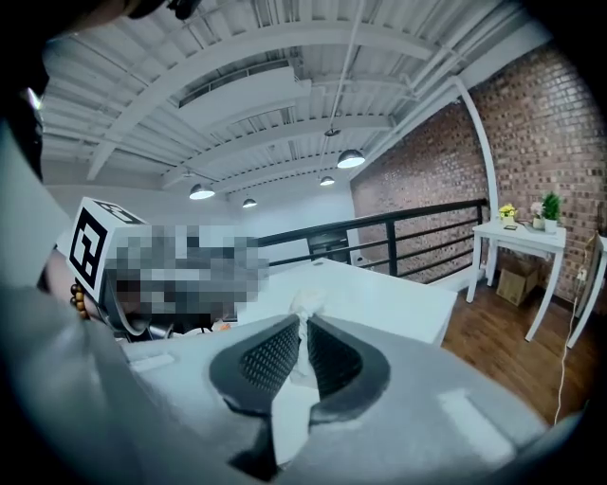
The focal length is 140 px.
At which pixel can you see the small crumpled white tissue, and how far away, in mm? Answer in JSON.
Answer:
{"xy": [306, 304], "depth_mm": 103}

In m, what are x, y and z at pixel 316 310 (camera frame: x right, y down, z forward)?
(0.009, 0.050, 0.102)

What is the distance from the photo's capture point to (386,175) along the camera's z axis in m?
3.283

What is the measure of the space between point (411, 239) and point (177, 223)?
5817 mm

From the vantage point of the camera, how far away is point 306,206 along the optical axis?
18.356 feet

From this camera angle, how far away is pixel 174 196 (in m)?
2.951

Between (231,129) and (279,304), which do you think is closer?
(279,304)

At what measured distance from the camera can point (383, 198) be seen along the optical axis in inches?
145.55

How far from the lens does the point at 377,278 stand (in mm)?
563

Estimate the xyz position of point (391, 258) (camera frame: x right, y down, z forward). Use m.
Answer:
(0.757, 0.130, 1.146)

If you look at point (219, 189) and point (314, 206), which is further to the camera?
point (314, 206)

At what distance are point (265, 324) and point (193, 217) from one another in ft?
15.813

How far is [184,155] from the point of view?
214.9 cm

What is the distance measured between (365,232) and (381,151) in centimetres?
312.8

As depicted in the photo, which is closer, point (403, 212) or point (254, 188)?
point (403, 212)

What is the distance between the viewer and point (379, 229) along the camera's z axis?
431.2cm

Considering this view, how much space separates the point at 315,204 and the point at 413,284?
5.444 meters

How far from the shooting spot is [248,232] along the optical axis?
554.2cm
